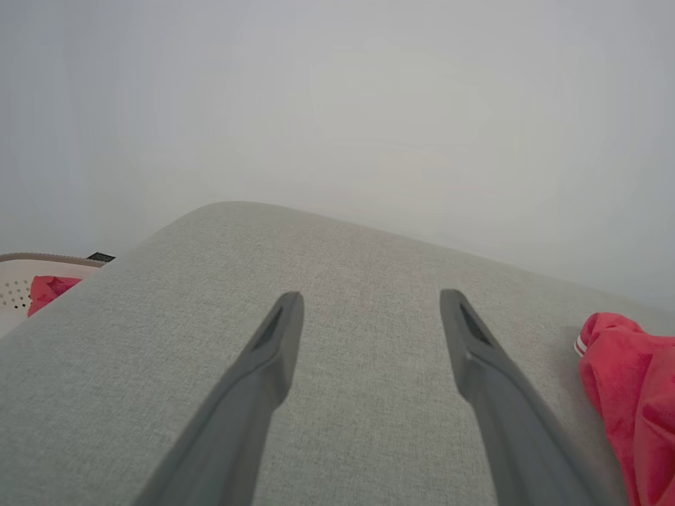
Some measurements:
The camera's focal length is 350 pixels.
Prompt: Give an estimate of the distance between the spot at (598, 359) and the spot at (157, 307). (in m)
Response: That's roughly 0.373 meters.

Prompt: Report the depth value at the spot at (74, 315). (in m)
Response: Close to 0.301 meters.

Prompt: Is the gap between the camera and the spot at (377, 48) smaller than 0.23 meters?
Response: no

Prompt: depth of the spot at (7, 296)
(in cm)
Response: The camera is 67.0 centimeters from the spot at (7, 296).

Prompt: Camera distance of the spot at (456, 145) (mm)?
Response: I'd say 583 millimeters.

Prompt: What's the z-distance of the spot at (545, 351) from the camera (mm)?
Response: That's 303 millimeters.

